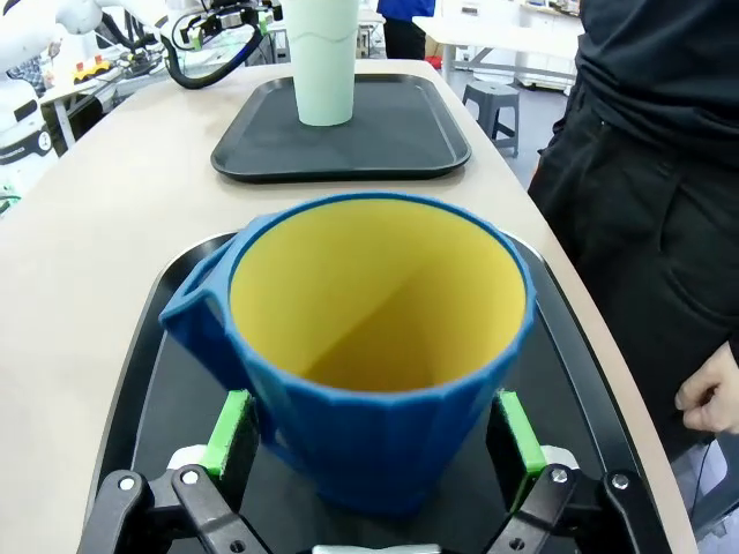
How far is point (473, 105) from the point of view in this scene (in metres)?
2.506

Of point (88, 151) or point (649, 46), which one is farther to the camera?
point (88, 151)

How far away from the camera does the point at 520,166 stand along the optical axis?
7.663ft

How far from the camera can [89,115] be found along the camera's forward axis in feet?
6.214

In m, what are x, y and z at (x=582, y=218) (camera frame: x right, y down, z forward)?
(0.199, -0.063, 0.355)

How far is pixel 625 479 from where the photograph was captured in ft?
0.260

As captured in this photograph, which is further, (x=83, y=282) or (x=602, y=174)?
(x=602, y=174)

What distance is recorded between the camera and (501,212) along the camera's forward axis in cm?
34.1

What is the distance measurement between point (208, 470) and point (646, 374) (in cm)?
36.6

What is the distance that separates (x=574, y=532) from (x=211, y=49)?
2083 millimetres

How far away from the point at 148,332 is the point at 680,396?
0.413m

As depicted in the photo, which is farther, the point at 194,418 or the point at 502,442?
the point at 194,418

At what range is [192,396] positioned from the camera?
20.9 cm

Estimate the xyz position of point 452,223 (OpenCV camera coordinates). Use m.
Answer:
(0.026, -0.020, 0.132)

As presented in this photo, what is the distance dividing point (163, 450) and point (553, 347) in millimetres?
226

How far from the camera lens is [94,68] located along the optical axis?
56.07 inches

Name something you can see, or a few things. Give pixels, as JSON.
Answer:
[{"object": "mug", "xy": [370, 359]}]

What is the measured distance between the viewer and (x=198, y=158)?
0.428 m
